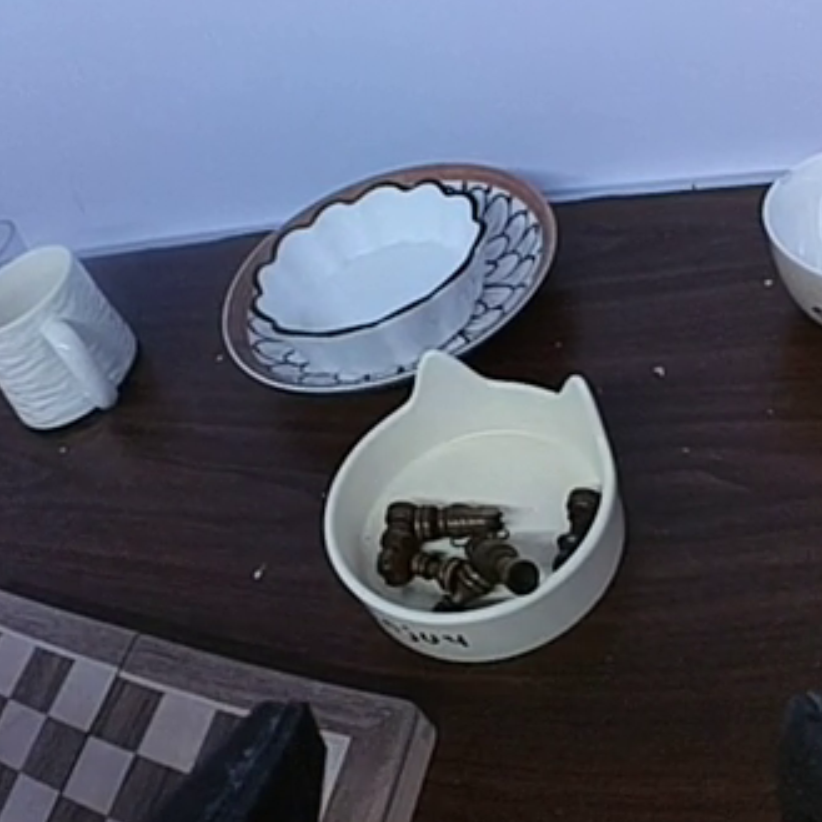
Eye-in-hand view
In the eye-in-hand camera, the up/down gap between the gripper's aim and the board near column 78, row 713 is 21 centimetres down.
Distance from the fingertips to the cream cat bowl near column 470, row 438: 31 centimetres.
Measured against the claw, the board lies left.
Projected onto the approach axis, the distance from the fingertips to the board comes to 14 centimetres.
